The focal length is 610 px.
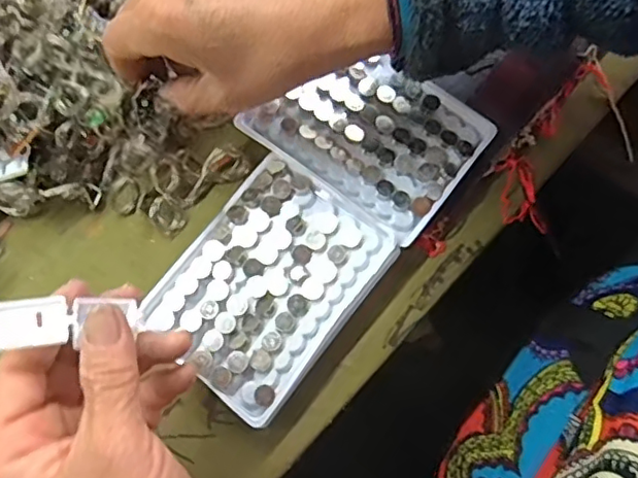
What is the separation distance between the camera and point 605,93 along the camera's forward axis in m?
0.384

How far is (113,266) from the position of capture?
0.367 meters

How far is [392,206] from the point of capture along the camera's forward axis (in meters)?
0.350

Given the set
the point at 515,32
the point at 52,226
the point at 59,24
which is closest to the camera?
the point at 515,32

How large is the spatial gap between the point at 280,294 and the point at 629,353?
18.6 centimetres

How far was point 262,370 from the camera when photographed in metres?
0.324

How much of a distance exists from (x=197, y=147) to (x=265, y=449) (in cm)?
18.6

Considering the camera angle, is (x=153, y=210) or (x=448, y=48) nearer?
(x=448, y=48)

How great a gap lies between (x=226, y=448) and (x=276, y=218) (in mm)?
131

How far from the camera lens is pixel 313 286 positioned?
0.332 metres

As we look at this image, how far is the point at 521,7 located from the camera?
25.8 cm

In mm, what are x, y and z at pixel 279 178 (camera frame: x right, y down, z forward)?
(-23, -35, 353)

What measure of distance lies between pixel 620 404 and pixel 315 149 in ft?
0.690

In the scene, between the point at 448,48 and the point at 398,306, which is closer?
the point at 448,48

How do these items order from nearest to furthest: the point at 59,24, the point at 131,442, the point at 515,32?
1. the point at 131,442
2. the point at 515,32
3. the point at 59,24

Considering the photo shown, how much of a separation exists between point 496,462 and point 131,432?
0.292 metres

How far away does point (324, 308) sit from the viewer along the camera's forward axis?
13.07 inches

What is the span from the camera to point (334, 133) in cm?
36.1

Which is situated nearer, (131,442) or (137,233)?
(131,442)

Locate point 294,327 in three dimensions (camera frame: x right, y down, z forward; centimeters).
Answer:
(-1.3, 4.8, 32.9)

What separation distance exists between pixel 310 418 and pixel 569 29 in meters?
0.237

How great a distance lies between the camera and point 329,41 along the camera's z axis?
0.895 ft

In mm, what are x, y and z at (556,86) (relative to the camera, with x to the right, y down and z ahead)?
(149, -96, 382)
